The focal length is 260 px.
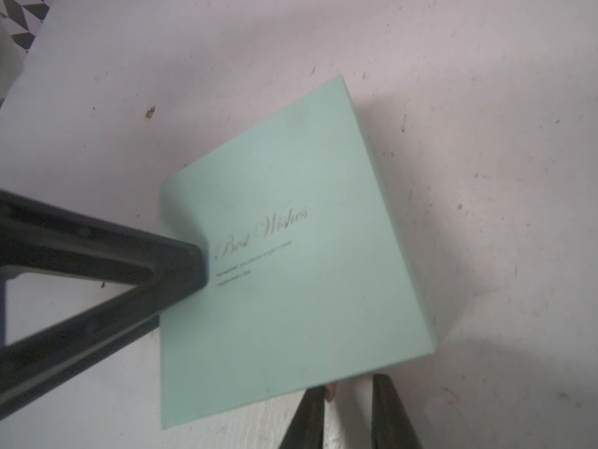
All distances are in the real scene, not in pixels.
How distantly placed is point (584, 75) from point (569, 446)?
11.4cm

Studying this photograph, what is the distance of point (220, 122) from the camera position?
176 mm

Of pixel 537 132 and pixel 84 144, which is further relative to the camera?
pixel 84 144

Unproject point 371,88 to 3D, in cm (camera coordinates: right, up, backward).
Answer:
(3.6, 6.2, -12.9)

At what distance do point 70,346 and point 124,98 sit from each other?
0.781ft

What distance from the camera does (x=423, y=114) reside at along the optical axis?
0.113 metres

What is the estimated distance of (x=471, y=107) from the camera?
4.11 inches

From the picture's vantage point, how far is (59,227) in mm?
82

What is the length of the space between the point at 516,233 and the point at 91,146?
314mm

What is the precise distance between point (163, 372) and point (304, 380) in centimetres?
6.0

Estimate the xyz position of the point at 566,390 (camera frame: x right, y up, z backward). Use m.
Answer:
(0.079, -0.046, -0.070)

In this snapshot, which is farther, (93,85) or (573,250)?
(93,85)

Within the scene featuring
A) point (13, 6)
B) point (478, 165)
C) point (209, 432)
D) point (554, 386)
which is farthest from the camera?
point (13, 6)

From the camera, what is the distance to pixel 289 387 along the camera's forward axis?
7.9 centimetres

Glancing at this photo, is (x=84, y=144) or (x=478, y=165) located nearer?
(x=478, y=165)

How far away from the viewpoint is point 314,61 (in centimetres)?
15.1

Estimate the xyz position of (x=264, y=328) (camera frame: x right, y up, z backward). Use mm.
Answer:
(-11, -32, -87)

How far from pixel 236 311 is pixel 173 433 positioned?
82mm

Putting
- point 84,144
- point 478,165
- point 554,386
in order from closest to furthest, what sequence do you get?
point 554,386 → point 478,165 → point 84,144

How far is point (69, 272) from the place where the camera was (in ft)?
0.317

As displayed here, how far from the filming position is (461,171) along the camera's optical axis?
0.100 metres

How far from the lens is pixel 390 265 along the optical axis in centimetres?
7.5

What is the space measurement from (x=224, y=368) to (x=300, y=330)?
0.100 feet
